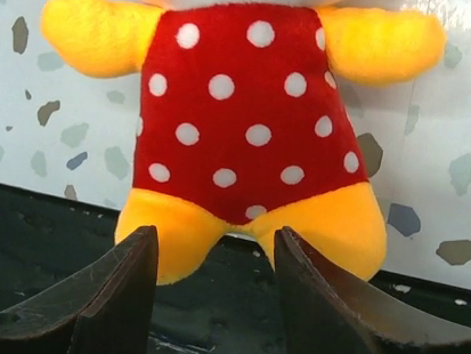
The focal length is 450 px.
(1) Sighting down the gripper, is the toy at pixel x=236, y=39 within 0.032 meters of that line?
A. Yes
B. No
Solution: B
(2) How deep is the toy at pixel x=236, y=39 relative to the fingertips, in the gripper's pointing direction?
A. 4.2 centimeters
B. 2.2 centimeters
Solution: A
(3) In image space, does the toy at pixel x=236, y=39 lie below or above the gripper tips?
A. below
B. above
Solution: B
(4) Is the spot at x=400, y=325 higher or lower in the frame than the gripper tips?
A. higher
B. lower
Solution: B
